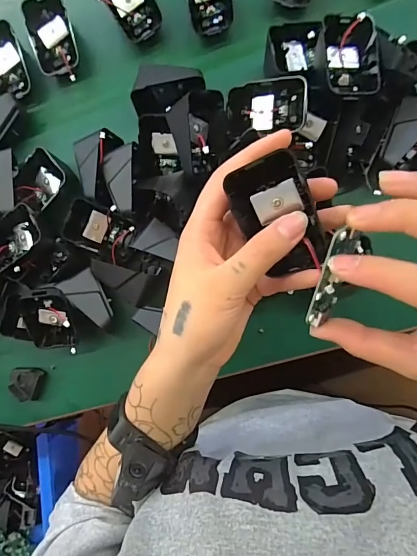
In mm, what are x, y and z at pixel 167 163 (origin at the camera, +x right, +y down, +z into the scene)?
(-42, -113, 405)

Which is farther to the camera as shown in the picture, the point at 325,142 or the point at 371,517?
the point at 325,142

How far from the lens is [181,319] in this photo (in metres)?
0.238

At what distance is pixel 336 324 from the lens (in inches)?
9.29

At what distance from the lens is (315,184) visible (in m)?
0.251

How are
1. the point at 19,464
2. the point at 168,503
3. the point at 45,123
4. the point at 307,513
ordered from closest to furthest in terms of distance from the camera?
the point at 307,513, the point at 168,503, the point at 45,123, the point at 19,464

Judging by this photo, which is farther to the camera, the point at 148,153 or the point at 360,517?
the point at 148,153

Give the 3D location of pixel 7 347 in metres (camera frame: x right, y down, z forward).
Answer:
(-0.223, 0.078, 0.421)

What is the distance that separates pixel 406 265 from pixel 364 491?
0.438ft

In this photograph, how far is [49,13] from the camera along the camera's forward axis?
16.20 inches

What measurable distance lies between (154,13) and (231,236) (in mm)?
287

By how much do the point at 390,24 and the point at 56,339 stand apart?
1.461 feet

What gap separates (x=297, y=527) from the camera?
210 millimetres

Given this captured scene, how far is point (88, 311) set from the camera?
1.222ft

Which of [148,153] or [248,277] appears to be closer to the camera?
[248,277]

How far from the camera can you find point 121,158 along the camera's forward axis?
0.375 metres

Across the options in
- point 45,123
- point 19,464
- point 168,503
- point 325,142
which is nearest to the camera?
point 168,503

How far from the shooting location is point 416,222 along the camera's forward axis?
183mm

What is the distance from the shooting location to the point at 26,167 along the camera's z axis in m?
0.398

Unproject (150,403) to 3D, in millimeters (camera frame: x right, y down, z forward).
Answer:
(-42, 89, 273)

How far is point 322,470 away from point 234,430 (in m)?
0.161

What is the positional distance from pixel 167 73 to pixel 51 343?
276 mm

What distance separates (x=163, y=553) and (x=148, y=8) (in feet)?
1.554
